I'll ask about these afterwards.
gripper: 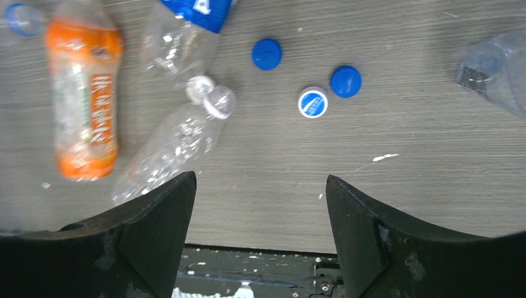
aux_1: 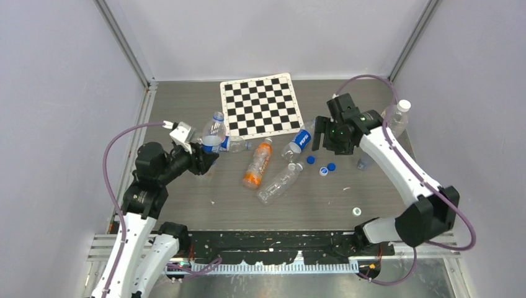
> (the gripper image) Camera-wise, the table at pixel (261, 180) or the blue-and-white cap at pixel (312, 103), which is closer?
the blue-and-white cap
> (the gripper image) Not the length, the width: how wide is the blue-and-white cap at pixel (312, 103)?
1.2 inches
